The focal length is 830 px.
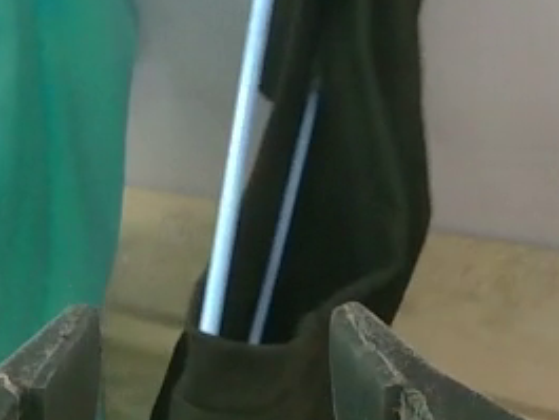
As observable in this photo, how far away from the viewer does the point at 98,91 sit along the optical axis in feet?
1.698

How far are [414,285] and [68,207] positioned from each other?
0.958ft

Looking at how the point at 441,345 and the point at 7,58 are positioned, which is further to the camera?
the point at 441,345

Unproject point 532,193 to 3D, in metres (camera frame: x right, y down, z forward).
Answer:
(0.188, -0.012, 0.631)

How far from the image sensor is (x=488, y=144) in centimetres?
59.9

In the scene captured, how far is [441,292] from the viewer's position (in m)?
0.674

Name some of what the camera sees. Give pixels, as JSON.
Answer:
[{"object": "light blue wire hanger", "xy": [249, 72]}, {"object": "black shirt", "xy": [365, 30]}]

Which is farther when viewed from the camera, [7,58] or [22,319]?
[22,319]

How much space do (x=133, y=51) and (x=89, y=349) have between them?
1.496 feet

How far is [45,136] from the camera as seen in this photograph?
48.5cm

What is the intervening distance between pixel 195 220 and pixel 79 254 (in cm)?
18.4

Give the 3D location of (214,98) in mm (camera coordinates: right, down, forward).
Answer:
(-50, -84, 627)

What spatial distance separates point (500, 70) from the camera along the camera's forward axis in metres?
0.537

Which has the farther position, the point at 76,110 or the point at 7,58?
the point at 76,110

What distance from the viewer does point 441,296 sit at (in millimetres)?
671

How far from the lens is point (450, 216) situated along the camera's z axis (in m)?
0.682

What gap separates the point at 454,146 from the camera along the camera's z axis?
0.610 meters

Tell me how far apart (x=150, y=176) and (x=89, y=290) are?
0.181 metres
